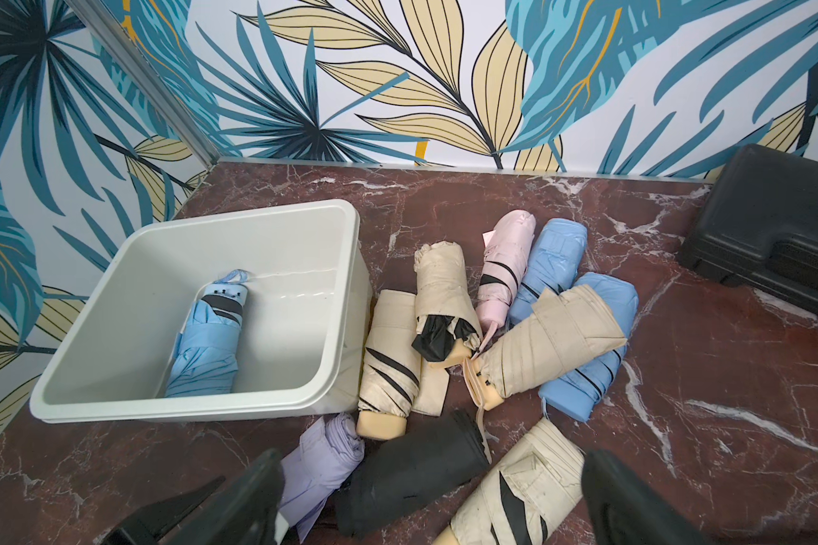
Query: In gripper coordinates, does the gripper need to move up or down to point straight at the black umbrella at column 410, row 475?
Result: Down.
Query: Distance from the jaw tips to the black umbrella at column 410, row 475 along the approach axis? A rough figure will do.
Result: Around 14 centimeters.
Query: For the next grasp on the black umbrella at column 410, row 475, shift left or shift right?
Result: Left.
